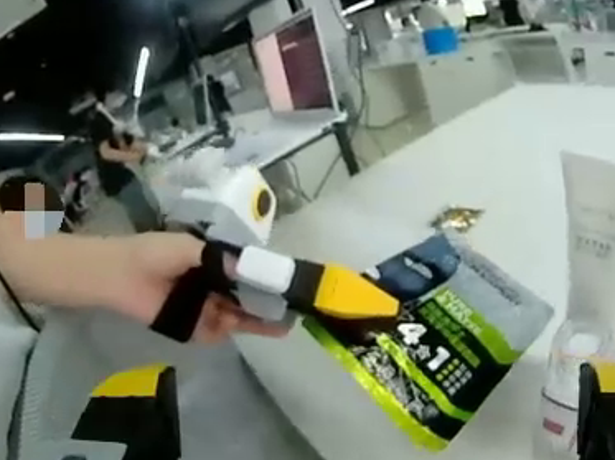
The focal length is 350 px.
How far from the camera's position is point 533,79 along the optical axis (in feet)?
5.456

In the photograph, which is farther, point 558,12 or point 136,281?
point 558,12

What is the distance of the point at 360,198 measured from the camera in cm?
64.4

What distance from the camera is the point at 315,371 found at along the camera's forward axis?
0.333m

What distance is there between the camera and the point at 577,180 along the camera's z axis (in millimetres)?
131

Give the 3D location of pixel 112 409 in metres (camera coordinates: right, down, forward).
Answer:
(-0.057, 0.050, 0.078)

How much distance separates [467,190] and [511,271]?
22.0 cm

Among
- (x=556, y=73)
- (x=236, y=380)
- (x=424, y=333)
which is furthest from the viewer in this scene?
(x=556, y=73)

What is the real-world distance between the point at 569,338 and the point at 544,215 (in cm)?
32.6

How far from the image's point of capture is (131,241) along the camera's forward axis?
0.797 feet

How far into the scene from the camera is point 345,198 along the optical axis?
0.670 m

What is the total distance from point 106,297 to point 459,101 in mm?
2941

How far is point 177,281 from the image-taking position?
9.68 inches

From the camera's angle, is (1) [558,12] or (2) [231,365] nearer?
(2) [231,365]

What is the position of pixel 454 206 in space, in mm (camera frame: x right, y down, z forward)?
(219, -34, 492)

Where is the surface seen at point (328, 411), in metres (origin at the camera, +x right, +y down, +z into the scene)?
(0.013, 0.163, 0.284)

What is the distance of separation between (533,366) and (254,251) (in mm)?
236

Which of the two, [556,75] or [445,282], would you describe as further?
[556,75]

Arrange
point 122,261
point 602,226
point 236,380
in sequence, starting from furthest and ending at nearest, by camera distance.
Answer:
point 236,380 > point 122,261 > point 602,226

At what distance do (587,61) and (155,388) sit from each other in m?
2.572

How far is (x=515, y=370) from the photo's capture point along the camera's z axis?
0.234 m

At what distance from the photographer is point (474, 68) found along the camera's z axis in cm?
224.4

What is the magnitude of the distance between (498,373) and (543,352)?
0.117m
